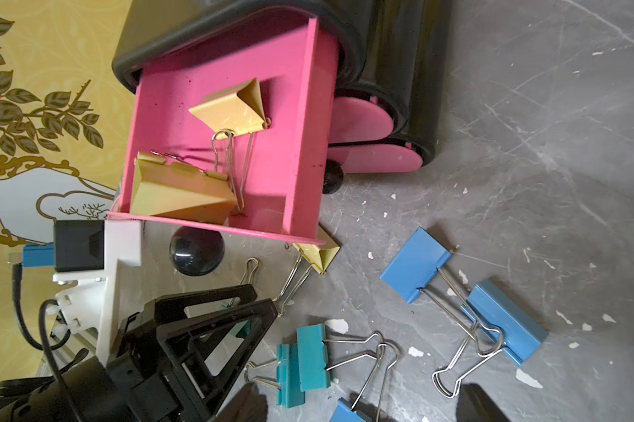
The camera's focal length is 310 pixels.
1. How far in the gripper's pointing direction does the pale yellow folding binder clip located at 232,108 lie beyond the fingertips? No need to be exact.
The forward offset of the pale yellow folding binder clip located at 232,108 from the gripper's fingertips along the tool axis is 128 millimetres.
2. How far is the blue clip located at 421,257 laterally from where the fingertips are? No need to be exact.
Measured sideways from the fingers, the position of the blue clip located at 421,257 is 51 millimetres right.
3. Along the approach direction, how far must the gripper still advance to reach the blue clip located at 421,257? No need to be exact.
The approach-axis offset between the TCP and the blue clip located at 421,257 is 149 millimetres.
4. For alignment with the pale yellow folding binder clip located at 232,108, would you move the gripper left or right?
Measured against the claw, the pale yellow folding binder clip located at 232,108 lies left.
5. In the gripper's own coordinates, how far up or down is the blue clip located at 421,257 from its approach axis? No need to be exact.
The up/down offset of the blue clip located at 421,257 from the tool axis, in the tool frame, is 46 millimetres down.
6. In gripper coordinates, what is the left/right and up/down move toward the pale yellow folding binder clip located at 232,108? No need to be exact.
The alignment correction needed for the pale yellow folding binder clip located at 232,108 in the gripper's frame is 74 millimetres left and 63 millimetres up.
